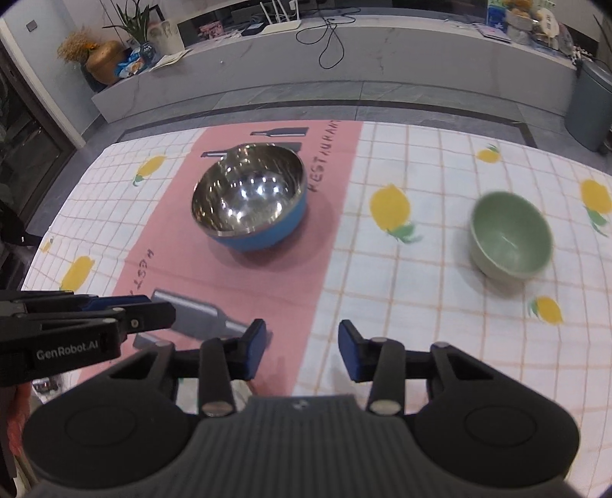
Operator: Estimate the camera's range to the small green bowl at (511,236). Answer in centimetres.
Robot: 25.3 cm
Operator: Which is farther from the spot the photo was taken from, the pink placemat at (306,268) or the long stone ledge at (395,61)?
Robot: the long stone ledge
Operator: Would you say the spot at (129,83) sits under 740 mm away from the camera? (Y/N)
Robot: N
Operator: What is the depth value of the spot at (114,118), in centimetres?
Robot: 176.9 cm
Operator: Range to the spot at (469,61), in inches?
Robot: 35.9 in
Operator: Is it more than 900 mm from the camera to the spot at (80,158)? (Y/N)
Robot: Y
